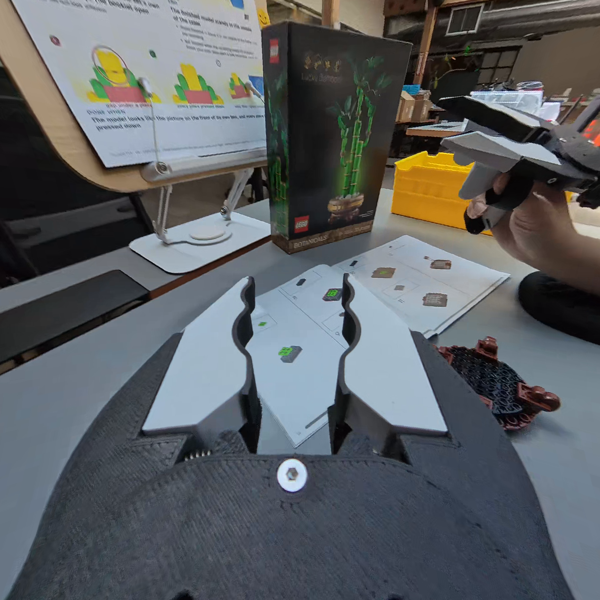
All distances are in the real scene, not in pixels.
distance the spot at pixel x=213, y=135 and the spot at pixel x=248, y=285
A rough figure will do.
30 centimeters

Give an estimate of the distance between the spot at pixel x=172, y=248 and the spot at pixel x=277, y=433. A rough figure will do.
36 centimeters

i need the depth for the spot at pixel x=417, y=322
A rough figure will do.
29 centimeters

